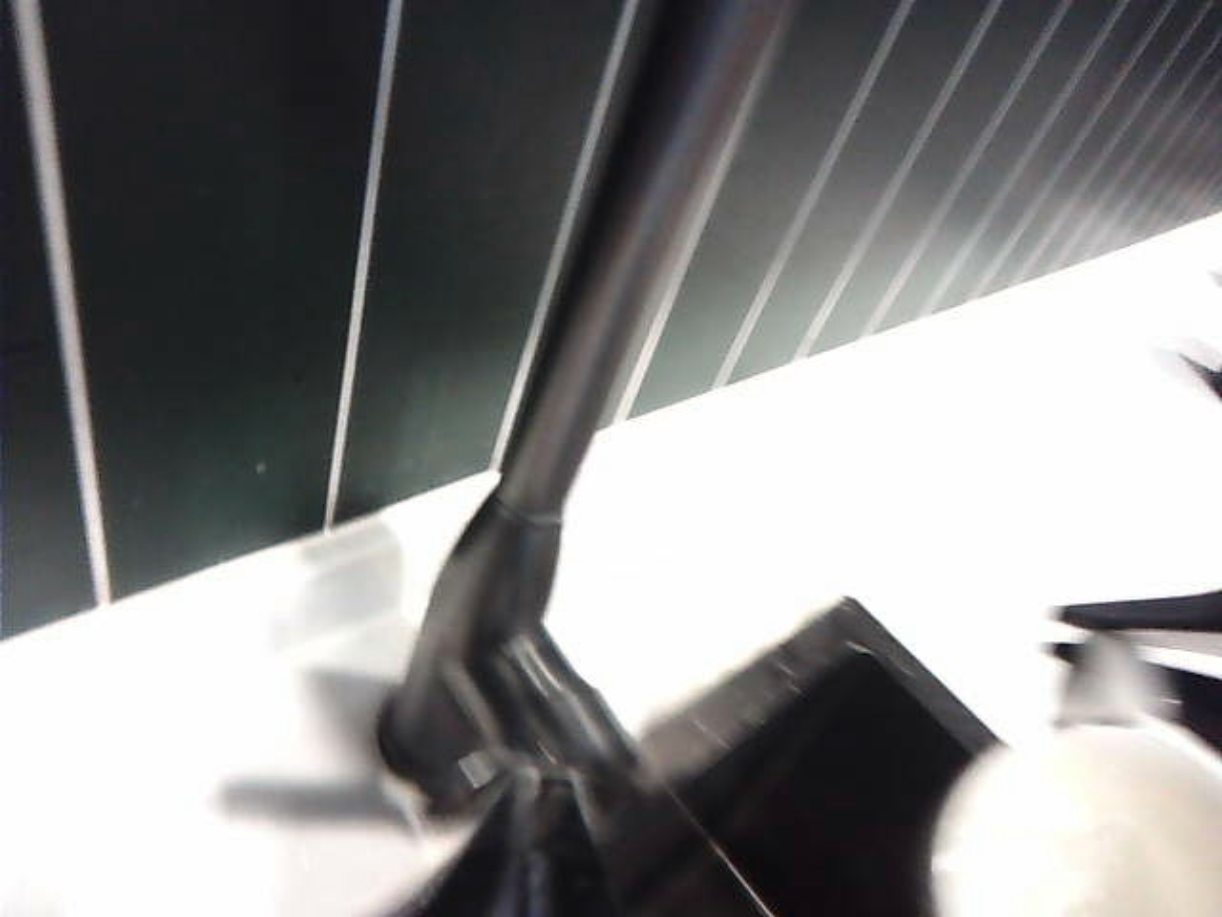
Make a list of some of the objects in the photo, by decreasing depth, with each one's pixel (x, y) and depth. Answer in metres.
- black sink: [816, 778], 0.494 m
- black faucet: [485, 698], 0.273 m

